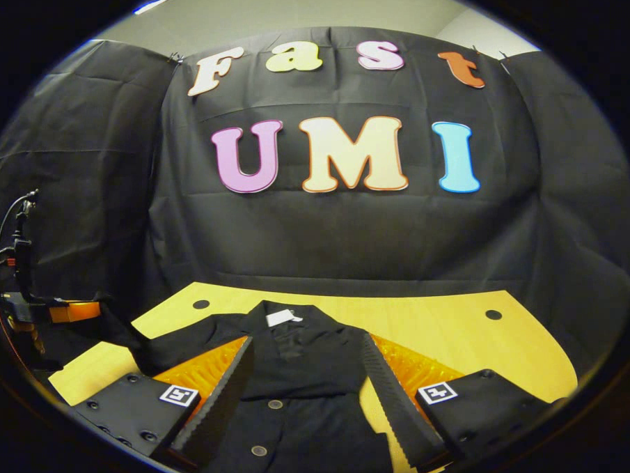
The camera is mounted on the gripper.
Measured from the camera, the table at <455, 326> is 43.0 centimetres away.
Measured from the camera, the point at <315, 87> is 69.2 centimetres away.
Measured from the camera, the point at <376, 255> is 79.9 centimetres away.
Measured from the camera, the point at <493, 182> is 63.8 centimetres away.
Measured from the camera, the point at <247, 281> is 90.9 centimetres away.
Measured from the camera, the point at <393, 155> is 70.0 centimetres away.
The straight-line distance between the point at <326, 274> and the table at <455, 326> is 51.6 centimetres.
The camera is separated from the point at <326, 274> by 84.7 centimetres.
